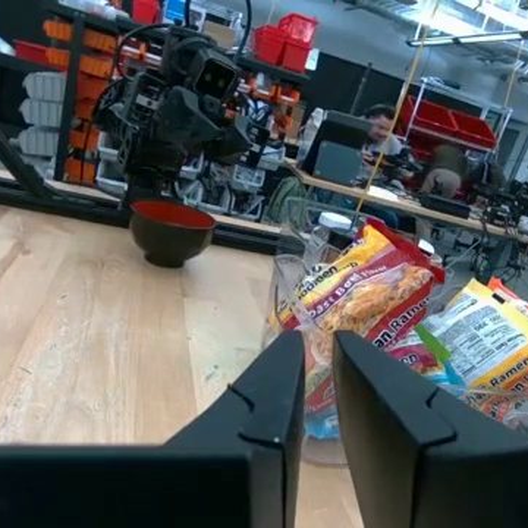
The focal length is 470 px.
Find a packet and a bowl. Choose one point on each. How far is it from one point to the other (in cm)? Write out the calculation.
Packet: pixel (364, 294), depth ≈ 34.6 cm
Bowl: pixel (172, 228), depth ≈ 58.3 cm
Difference in the image plane ≈ 20.2 cm
Depth difference = 58.3 - 34.6 = 23.7 cm
Total distance = sqrt(difference in the image plane^2 + depth difference^2) = sqrt(20.2^2 + 23.7^2) = 31.1 cm
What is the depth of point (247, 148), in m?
0.542
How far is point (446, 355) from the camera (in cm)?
40.9
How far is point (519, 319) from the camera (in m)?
0.419
